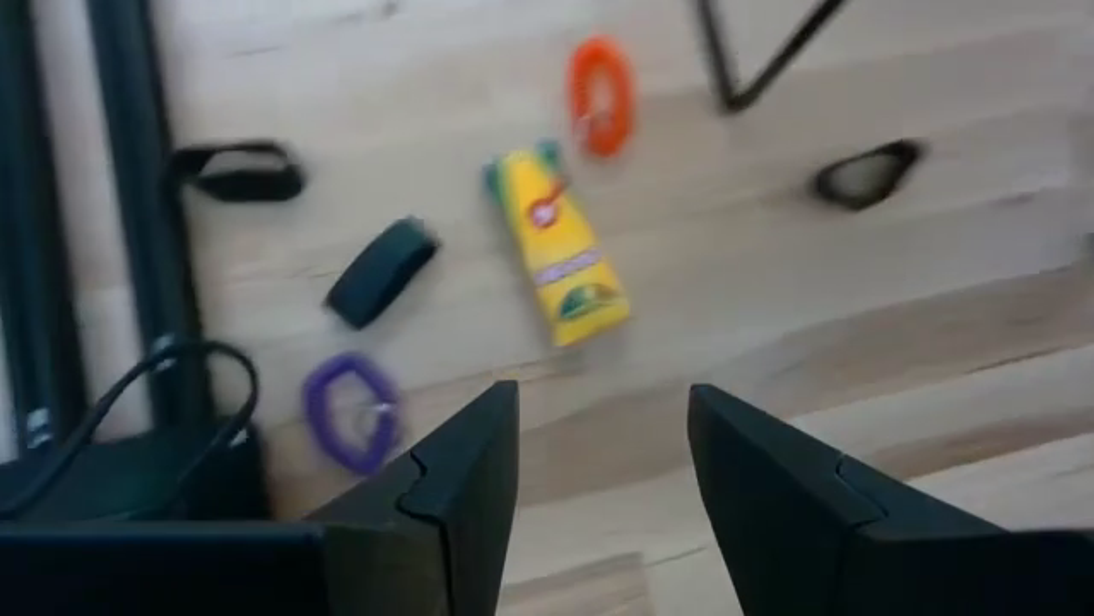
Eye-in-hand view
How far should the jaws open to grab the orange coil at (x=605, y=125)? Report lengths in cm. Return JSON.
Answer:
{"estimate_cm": 3}
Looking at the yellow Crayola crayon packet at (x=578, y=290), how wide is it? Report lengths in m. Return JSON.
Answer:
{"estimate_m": 0.04}
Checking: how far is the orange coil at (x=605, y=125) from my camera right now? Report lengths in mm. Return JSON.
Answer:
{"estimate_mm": 282}
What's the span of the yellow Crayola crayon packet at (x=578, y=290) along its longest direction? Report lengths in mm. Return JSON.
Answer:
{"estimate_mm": 96}
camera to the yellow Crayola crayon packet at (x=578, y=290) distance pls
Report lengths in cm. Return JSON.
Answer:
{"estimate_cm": 26}
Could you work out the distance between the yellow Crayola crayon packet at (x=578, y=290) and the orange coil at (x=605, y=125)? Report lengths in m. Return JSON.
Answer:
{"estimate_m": 0.09}
